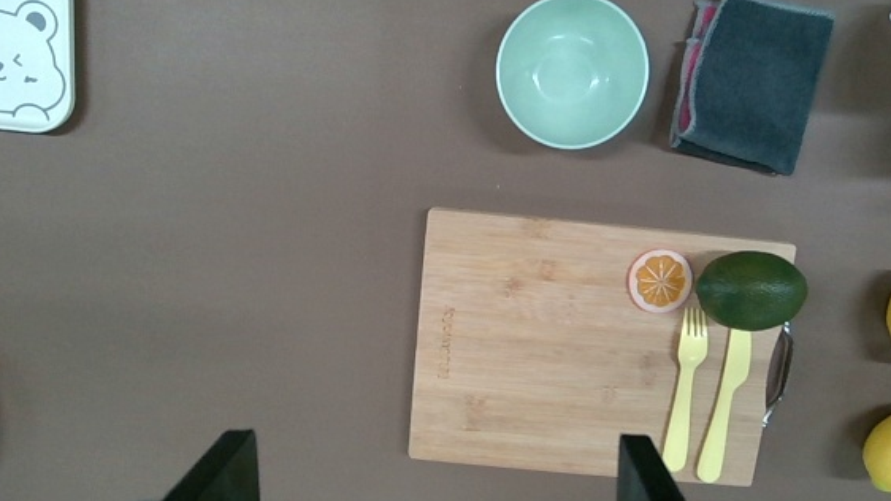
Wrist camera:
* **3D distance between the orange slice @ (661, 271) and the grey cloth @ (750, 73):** 7 inches
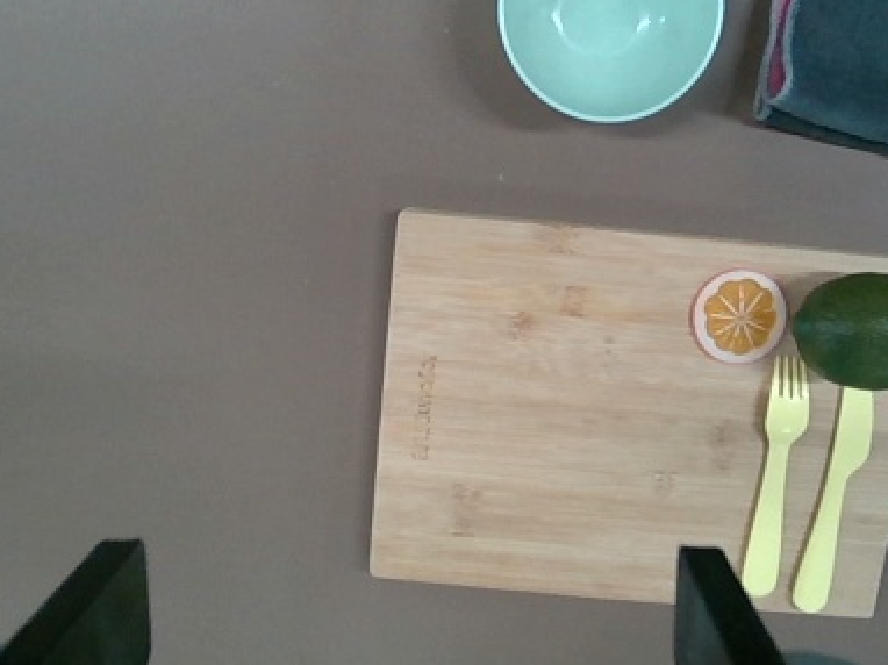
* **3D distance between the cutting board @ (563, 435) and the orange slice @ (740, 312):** 5 inches
